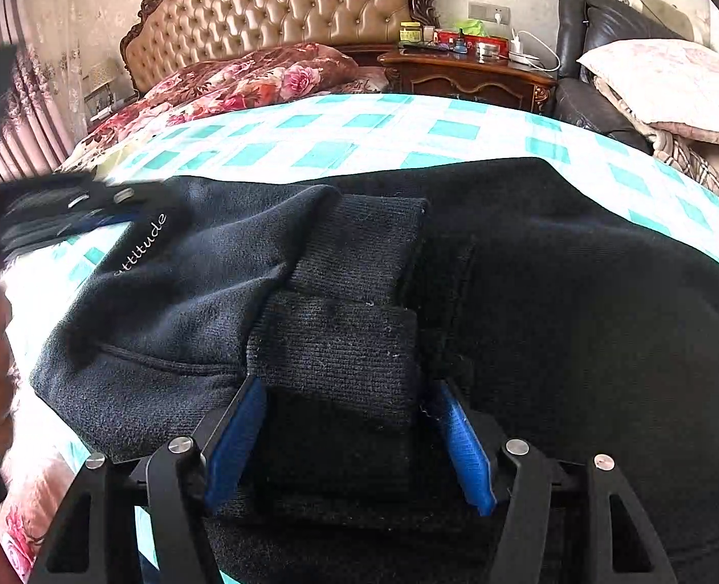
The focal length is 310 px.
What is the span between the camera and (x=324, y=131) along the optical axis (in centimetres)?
36.9

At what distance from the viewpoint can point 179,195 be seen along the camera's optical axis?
0.208 metres

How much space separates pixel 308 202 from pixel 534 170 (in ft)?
0.523

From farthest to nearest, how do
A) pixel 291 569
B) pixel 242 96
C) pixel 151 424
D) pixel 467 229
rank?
pixel 242 96 > pixel 467 229 > pixel 151 424 > pixel 291 569

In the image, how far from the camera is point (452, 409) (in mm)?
95

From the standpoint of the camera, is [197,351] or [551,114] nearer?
[197,351]

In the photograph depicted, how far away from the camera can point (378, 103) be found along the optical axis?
0.427 metres

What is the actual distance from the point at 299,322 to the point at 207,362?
48mm

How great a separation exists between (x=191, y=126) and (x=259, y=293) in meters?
0.641

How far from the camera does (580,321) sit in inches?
5.19

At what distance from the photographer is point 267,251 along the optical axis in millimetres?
153

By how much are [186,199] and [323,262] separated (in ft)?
0.467

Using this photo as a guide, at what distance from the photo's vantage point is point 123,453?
0.097 m

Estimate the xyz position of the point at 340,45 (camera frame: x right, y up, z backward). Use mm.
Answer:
(-77, 1110, -1092)

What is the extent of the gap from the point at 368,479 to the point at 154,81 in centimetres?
247.3

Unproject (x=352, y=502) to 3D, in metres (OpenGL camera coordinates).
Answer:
(-0.002, -0.074, -0.093)

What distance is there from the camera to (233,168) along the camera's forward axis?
1.119 feet

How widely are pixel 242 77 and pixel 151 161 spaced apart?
769mm

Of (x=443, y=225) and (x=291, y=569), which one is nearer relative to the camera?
(x=291, y=569)

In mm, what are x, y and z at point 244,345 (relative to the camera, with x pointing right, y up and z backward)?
(-47, -21, -121)

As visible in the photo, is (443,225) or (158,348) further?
(443,225)

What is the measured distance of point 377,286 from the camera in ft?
0.424

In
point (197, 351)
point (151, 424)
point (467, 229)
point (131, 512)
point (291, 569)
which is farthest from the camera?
point (467, 229)
